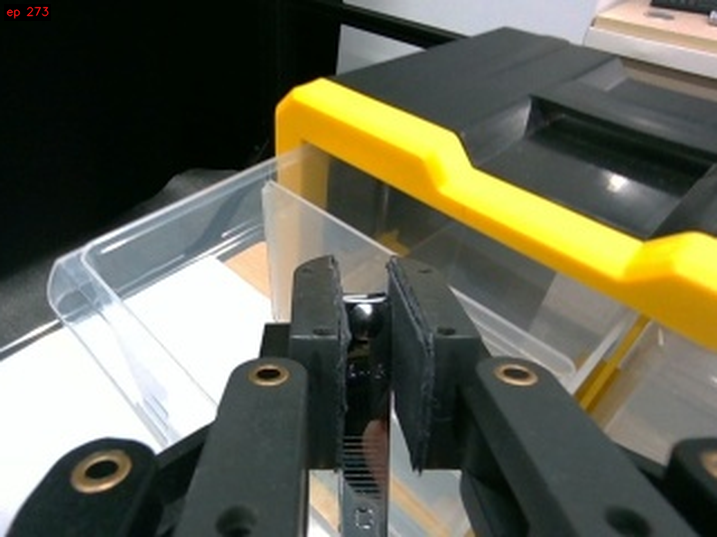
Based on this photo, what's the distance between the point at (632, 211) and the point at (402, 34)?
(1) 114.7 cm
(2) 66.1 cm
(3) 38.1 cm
1
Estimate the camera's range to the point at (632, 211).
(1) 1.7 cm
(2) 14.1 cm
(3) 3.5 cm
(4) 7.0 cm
2
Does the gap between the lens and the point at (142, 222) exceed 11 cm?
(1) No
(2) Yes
2
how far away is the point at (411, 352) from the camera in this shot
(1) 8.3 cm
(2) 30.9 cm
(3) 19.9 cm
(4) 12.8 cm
1
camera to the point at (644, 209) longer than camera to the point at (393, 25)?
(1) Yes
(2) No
2
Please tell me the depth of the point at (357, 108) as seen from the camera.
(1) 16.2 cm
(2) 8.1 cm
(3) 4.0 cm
1
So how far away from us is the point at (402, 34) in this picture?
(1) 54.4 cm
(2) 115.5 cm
2
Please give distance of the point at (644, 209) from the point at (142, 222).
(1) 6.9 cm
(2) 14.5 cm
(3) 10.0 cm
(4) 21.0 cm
2
